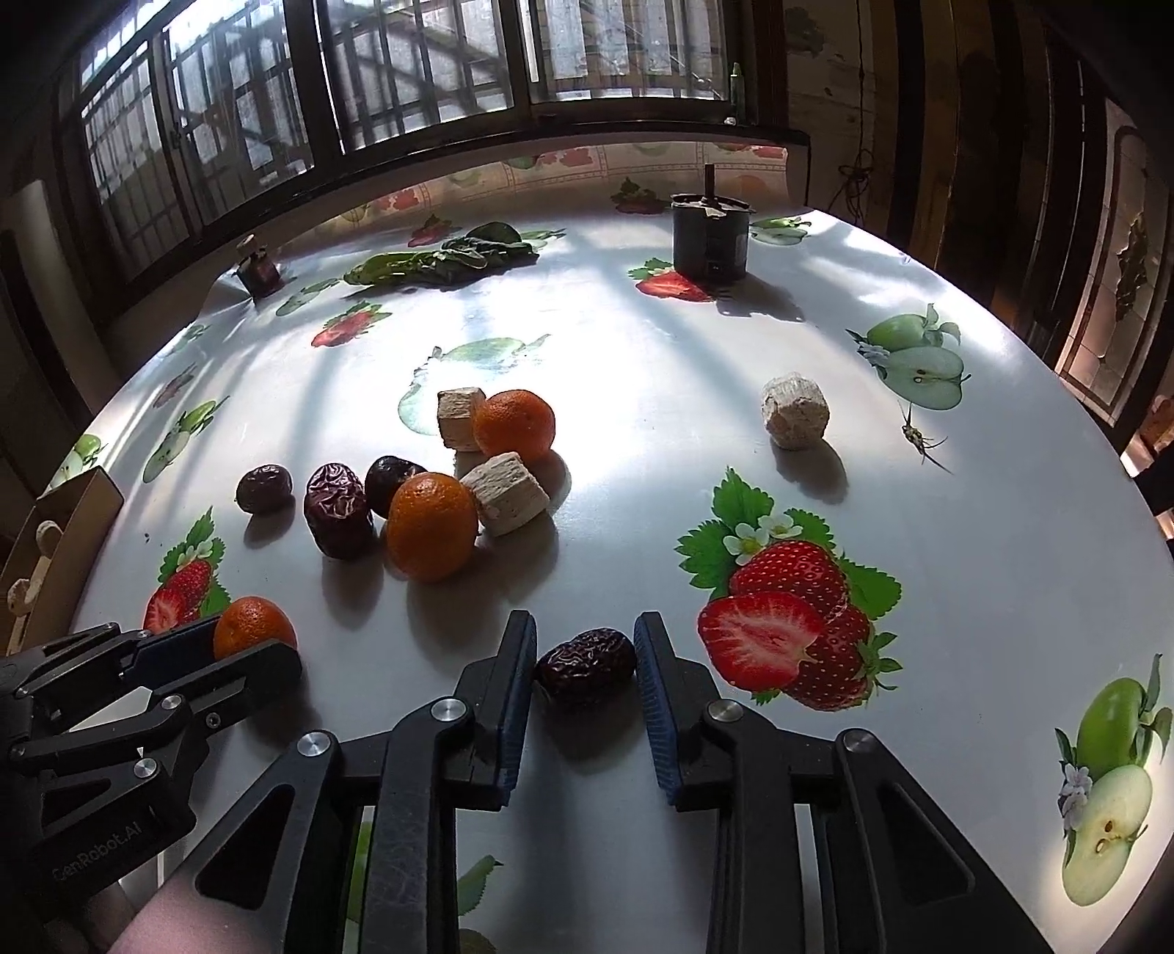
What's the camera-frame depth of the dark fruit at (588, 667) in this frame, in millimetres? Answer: 109
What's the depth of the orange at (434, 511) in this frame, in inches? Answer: 5.1
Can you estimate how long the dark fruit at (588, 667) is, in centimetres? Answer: 2.6
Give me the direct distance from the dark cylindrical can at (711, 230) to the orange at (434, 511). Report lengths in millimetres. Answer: 268
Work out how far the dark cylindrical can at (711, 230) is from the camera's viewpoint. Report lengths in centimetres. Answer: 25.9
